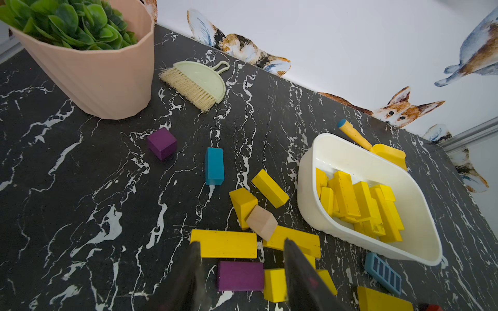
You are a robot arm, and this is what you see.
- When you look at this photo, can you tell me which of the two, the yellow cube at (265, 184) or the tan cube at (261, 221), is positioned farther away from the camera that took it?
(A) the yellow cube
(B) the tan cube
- (A) the yellow cube
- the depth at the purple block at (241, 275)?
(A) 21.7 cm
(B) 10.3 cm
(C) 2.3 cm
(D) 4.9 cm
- (A) 21.7 cm
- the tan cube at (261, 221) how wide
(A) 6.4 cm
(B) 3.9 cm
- (B) 3.9 cm
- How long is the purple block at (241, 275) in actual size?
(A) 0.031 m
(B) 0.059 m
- (B) 0.059 m
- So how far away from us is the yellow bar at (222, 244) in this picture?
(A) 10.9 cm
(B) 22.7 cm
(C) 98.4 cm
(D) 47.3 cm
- (B) 22.7 cm
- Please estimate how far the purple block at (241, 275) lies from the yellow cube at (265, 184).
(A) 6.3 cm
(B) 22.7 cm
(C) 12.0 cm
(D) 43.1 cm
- (C) 12.0 cm
